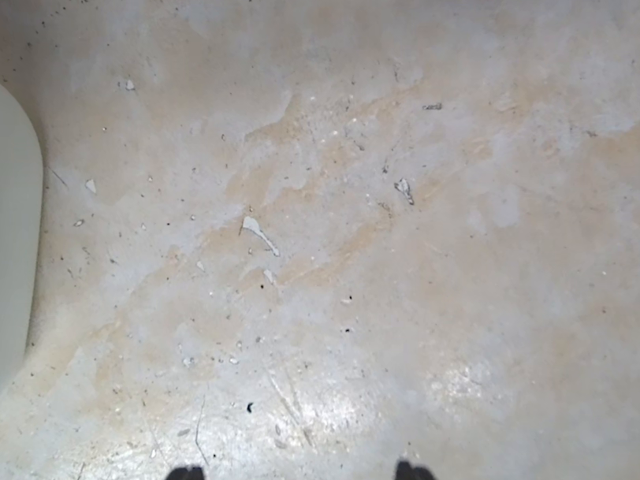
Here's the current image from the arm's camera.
the point at (567, 312) depth from viewpoint = 242 mm
depth at the point at (265, 87) = 218 mm
the point at (464, 355) distance from viewpoint = 242 mm
the point at (254, 16) / the point at (437, 381) distance = 166 mm
viewer distance to the point at (437, 381) = 243 mm
the point at (254, 16) z-depth = 212 mm
line length the point at (567, 312) to the point at (464, 355) = 47 mm
